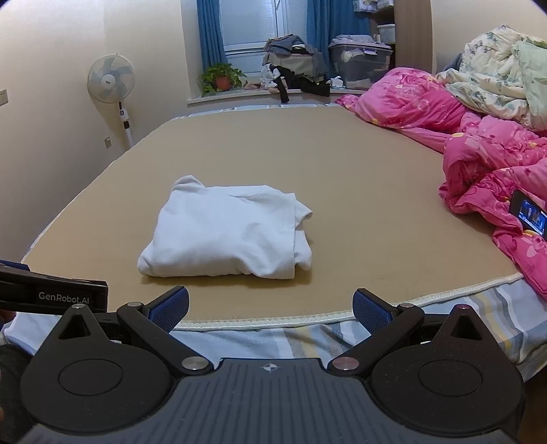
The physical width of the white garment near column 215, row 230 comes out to 28.6 cm.
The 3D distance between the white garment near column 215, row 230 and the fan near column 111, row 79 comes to 212.1 cm.
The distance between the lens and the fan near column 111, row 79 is 162.7 cm.
